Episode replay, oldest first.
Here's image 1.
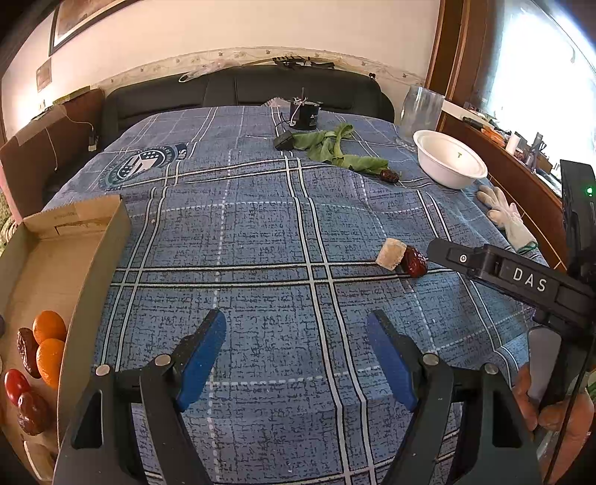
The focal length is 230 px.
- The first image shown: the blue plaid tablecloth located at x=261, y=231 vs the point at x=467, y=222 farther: point at x=467, y=222
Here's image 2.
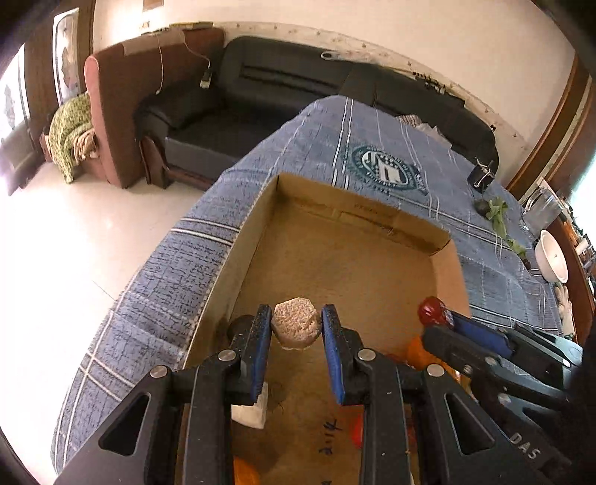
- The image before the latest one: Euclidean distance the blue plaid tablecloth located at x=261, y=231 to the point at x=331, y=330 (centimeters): 11
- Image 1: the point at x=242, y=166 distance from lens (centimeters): 27
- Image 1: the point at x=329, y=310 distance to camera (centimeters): 16
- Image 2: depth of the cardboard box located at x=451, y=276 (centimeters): 20
